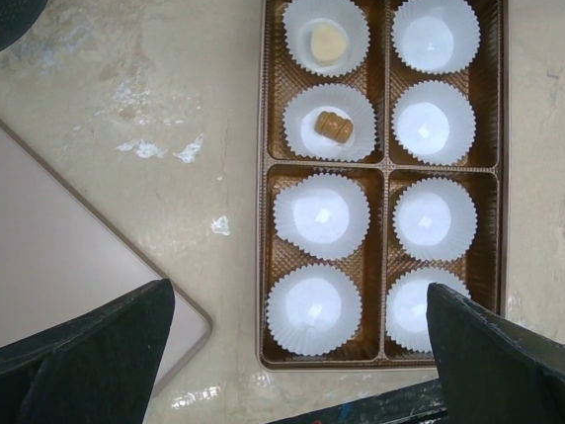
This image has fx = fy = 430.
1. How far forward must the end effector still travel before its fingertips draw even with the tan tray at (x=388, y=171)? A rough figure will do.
~174 mm
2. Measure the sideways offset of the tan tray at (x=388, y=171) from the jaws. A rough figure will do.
Right 62 mm
